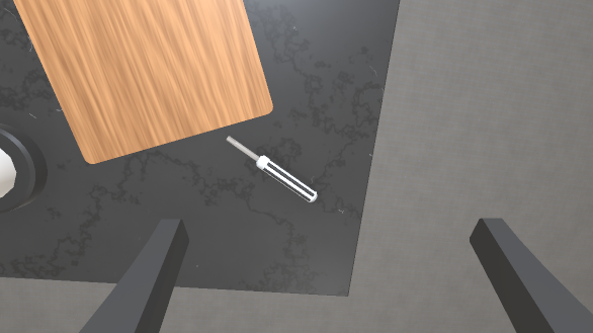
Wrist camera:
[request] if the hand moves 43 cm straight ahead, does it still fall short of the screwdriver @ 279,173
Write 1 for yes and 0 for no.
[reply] 0
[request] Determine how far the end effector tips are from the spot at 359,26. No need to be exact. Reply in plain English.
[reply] About 29 cm.
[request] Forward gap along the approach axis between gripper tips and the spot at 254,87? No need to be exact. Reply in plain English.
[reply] About 25 cm.
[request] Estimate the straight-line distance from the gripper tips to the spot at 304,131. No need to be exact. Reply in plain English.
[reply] Approximately 25 cm.
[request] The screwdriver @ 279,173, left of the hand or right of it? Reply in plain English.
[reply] Left for the screwdriver @ 279,173.
